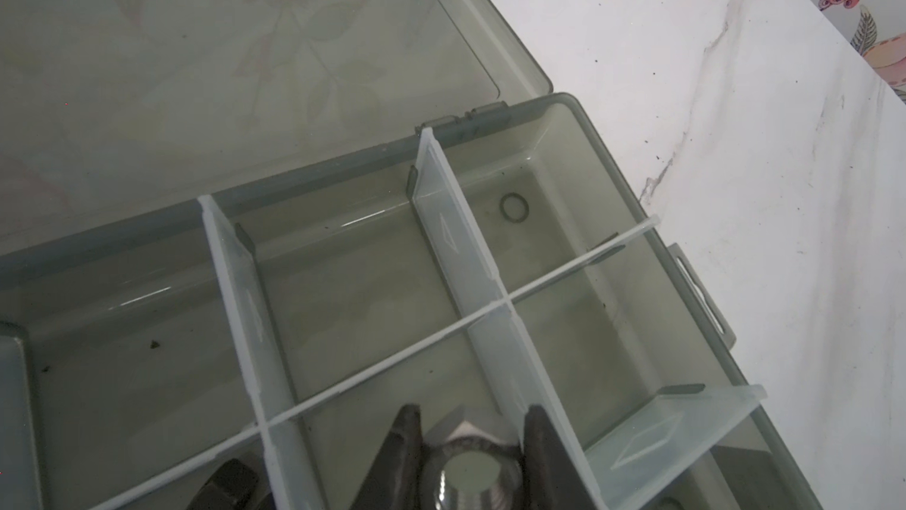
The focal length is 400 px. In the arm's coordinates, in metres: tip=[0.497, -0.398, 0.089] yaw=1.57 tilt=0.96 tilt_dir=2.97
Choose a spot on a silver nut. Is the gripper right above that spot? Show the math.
Silver nut: at (453, 508)
Where the gripper would land: (426, 428)
Error right in the picture ≈ -0.008 m, after correcting for the viewing angle (in raw pixels, the point is right of the landing spot)
Error up in the picture ≈ -0.010 m
Picture right, in the arm's axes = (cos(yaw), sin(yaw)) = (cos(1.57), sin(1.57)) = (0.001, 1.000)
Picture up, in the arm's axes = (-sin(yaw), cos(yaw)) = (-1.000, 0.001)
Move = error right × picture right + error up × picture up = -0.008 × (0.001, 1.000) + (-0.010) × (-1.000, 0.001) = (0.010, -0.008) m
Target = tip + move = (0.497, -0.398) + (0.010, -0.008) = (0.507, -0.406) m
Distance to move = √(0.010² + (-0.008)²) = 0.013 m
Lined up (within 0.02 m)? 0.013 < 0.02, so yes
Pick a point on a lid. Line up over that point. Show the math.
Lid: at (160, 46)
Where the gripper would land: (426, 428)
Error right in the picture ≈ -0.137 m
Error up in the picture ≈ 0.156 m
Picture right, in the arm's axes = (cos(yaw), sin(yaw)) = (cos(1.57), sin(1.57)) = (0.001, 1.000)
Picture up, in the arm's axes = (-sin(yaw), cos(yaw)) = (-1.000, 0.001)
Move = error right × picture right + error up × picture up = -0.137 × (0.001, 1.000) + 0.156 × (-1.000, 0.001) = (-0.156, -0.137) m
Target = tip + move = (0.497, -0.398) + (-0.156, -0.137) = (0.341, -0.535) m
Distance to move = √((-0.156)² + (-0.137)²) = 0.208 m
Lined up to begin with (within 0.02 m)? 0.208 ≥ 0.02, so no
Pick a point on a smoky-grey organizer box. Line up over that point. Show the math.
Smoky-grey organizer box: at (152, 109)
Where the gripper would land: (426, 428)
Error right in the picture ≈ -0.130 m
Error up in the picture ≈ 0.122 m
Picture right, in the arm's axes = (cos(yaw), sin(yaw)) = (cos(1.57), sin(1.57)) = (0.001, 1.000)
Picture up, in the arm's axes = (-sin(yaw), cos(yaw)) = (-1.000, 0.001)
Move = error right × picture right + error up × picture up = -0.130 × (0.001, 1.000) + 0.122 × (-1.000, 0.001) = (-0.122, -0.130) m
Target = tip + move = (0.497, -0.398) + (-0.122, -0.130) = (0.375, -0.528) m
Distance to move = √((-0.122)² + (-0.130)²) = 0.178 m
Lined up to begin with (within 0.02 m)? 0.178 ≥ 0.02, so no
